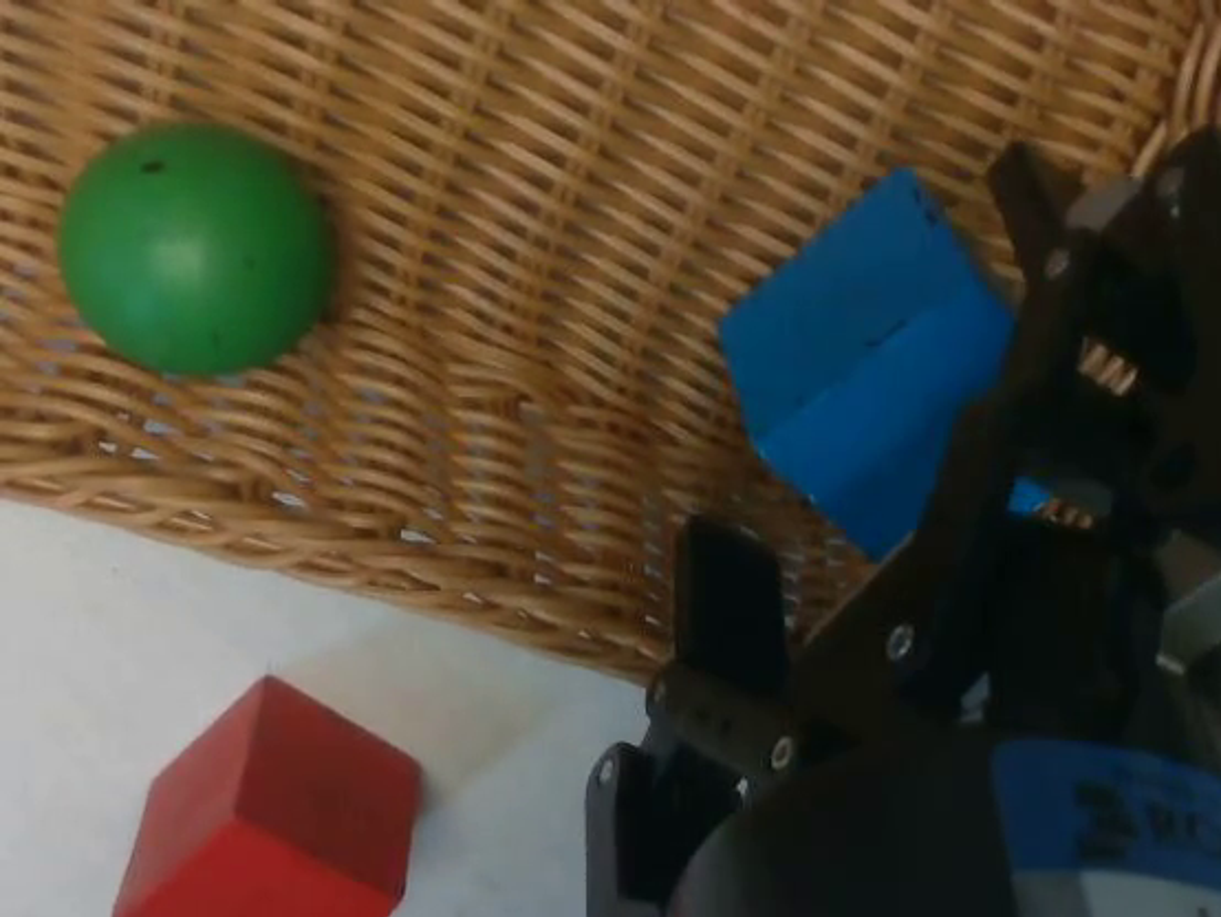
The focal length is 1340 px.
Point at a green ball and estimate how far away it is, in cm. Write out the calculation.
Position in the image: (199, 254)
Edge pixels: (197, 124), (197, 373)
Apparent size = 373 - 124 = 249 px
True size ≈ 4.2 cm
Depth = focal length * true size / apparent size = 1340 * 4.2 / 249 = 22.6 cm
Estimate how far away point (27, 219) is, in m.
0.25
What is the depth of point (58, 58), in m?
0.24
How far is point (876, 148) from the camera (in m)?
0.26
